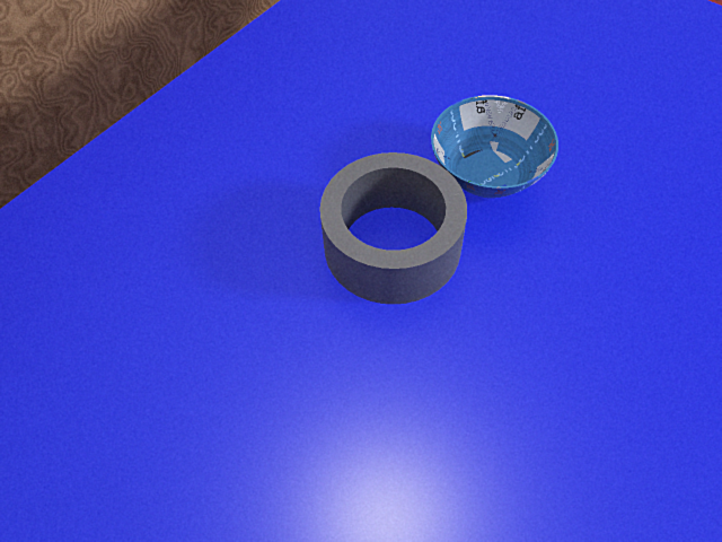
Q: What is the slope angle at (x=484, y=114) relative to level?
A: 62°
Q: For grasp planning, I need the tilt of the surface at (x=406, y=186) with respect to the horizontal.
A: 90°
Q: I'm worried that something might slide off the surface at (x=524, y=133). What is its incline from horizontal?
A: 58°
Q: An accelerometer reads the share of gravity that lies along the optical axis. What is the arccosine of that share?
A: 33°
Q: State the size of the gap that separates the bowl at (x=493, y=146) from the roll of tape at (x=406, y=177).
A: 0.5 centimetres
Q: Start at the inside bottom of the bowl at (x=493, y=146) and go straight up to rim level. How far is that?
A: 3.9 centimetres
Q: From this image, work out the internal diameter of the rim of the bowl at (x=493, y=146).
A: 9.6 centimetres
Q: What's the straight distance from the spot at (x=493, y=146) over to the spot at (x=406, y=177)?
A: 10.4 centimetres
